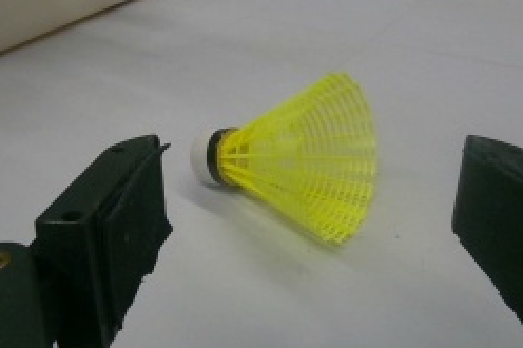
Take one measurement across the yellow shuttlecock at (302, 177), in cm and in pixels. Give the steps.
Actual size ≈ 6.1 cm
Endpoints: (268, 109), (337, 245)
Size in pixels = √((337 - 268)² + (245 - 109)²) = 153 px
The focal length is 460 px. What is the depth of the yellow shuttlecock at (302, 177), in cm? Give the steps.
Distance = focal length × actual size / size in pixels = 460 × 6.1 / 153 = 18.3 cm
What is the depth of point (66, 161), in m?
0.246
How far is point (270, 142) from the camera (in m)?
0.185
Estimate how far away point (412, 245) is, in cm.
17.9
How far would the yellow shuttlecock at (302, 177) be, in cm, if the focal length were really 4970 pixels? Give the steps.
Distance = focal length × actual size / size in pixels = 4970 × 6.1 / 153 = 198.2 cm
